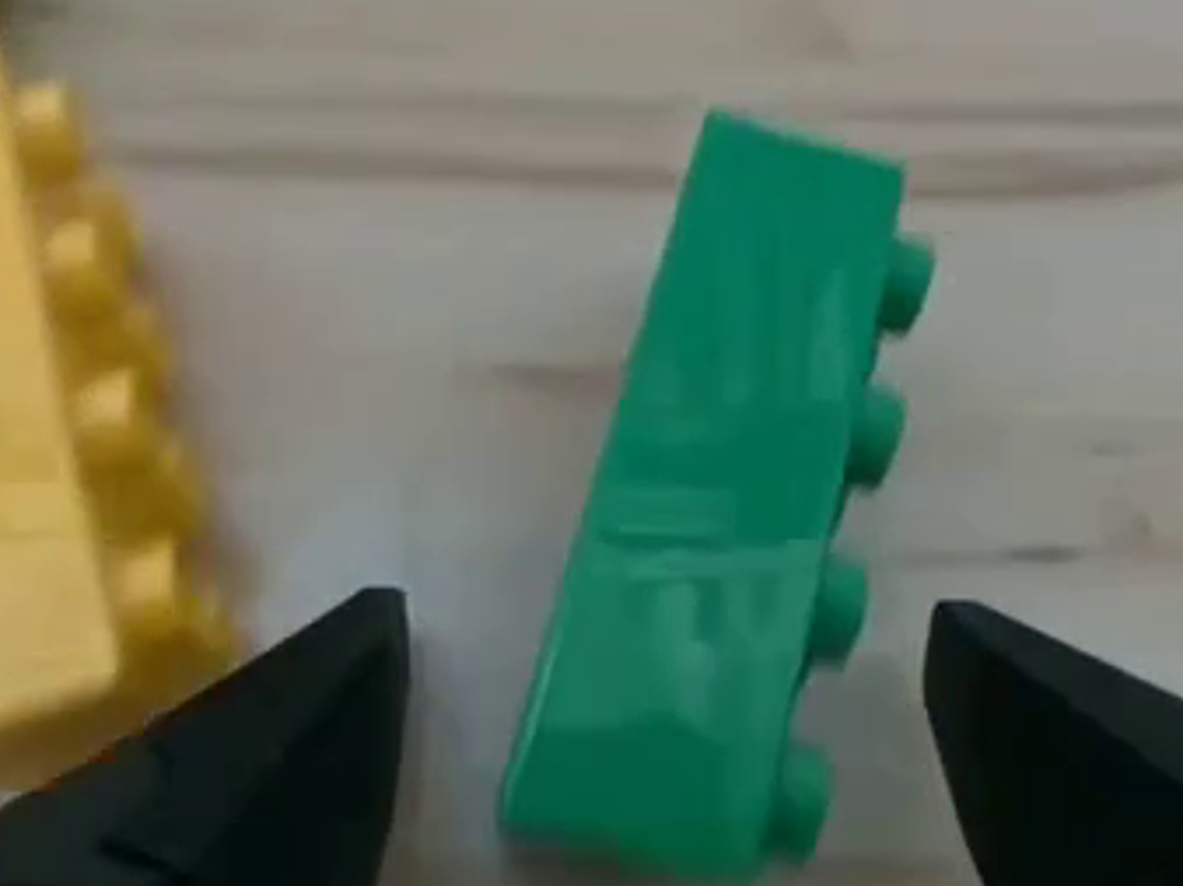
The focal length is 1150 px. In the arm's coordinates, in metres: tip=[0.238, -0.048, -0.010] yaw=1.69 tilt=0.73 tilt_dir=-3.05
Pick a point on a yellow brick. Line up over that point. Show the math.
Yellow brick: at (29, 632)
Going straight down, the gripper lands at: (676, 640)
Offset right in the image: about -0.051 m
Offset up in the image: about -0.005 m
Image right, in the arm's axes = (cos(yaw), sin(yaw)) = (cos(1.69), sin(1.69)) = (-0.119, 0.993)
Image up, in the arm's axes = (-sin(yaw), cos(yaw)) = (-0.993, -0.119)
Move = offset right * image right + offset up * image up = -0.051 * (-0.119, 0.993) + (-0.005) * (-0.993, -0.119) = (0.011, -0.050) m
Target = tip + move = (0.238, -0.048) + (0.011, -0.050) = (0.249, -0.098) m
Distance to move = sqrt(0.011^2 + (-0.050)^2) = 0.051 m
Lined up before the move (within 0.02 m)? 0.051 >= 0.02, so no
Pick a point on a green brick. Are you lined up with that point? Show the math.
Green brick: at (670, 779)
Going straight down, the gripper lands at: (676, 640)
Offset right in the image: about -0.003 m
Offset up in the image: about -0.015 m
Image right, in the arm's axes = (cos(yaw), sin(yaw)) = (cos(1.69), sin(1.69)) = (-0.119, 0.993)
Image up, in the arm's axes = (-sin(yaw), cos(yaw)) = (-0.993, -0.119)
Move = offset right * image right + offset up * image up = -0.003 * (-0.119, 0.993) + (-0.015) * (-0.993, -0.119) = (0.015, -0.001) m
Target = tip + move = (0.238, -0.048) + (0.015, -0.001) = (0.253, -0.049) m
Distance to move = sqrt(0.015^2 + (-0.001)^2) = 0.015 m
Lined up (within 0.02 m)? 0.015 < 0.02, so yes
